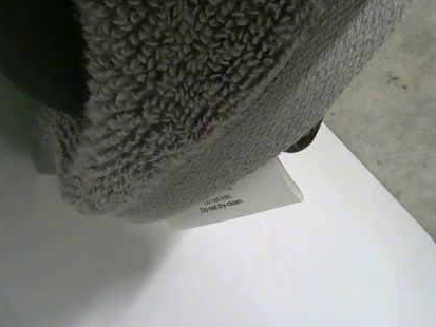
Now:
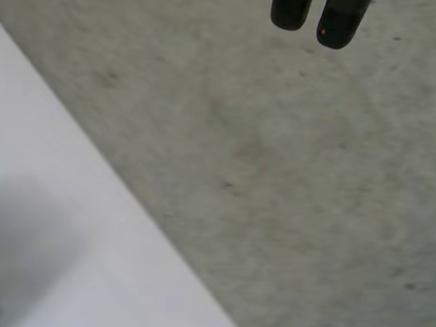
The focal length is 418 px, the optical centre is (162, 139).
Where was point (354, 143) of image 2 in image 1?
out of view
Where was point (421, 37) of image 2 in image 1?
out of view
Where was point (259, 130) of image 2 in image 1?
[428, 20]
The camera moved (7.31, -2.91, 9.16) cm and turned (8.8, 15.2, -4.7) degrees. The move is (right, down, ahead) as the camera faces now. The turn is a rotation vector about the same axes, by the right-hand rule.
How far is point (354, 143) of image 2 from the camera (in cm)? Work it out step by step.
Same point in image 1: out of view, so can't triangulate
Depth by eye: about 48.8 cm
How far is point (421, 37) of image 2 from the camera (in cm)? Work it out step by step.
Same point in image 1: out of view, so can't triangulate
Depth by eye: about 45.9 cm
